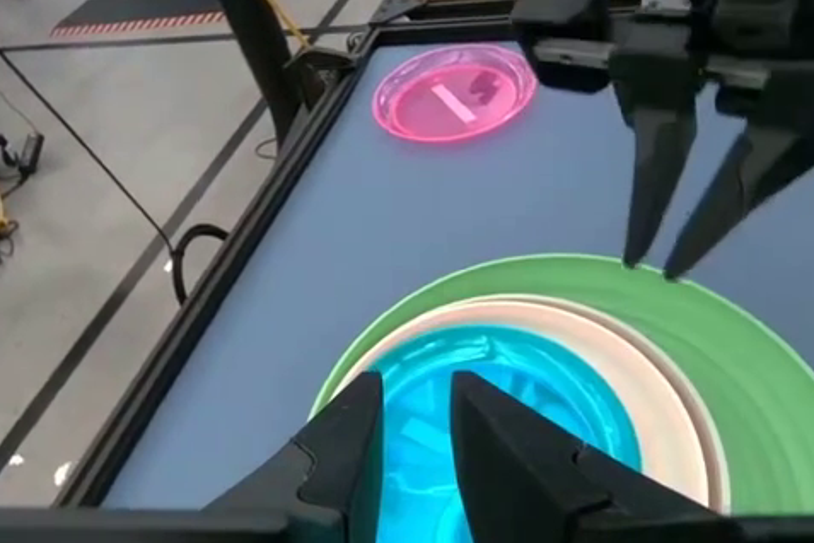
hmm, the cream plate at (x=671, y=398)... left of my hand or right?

right

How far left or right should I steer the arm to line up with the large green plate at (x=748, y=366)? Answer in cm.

right: 17.7 centimeters

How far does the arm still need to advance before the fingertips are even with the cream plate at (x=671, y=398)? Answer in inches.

approx. 5.4 inches

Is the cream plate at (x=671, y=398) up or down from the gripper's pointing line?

down

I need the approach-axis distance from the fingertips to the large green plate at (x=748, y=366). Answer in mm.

approx. 148 millimeters

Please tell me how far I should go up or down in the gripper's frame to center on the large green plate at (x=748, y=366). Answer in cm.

down: 6.3 centimeters

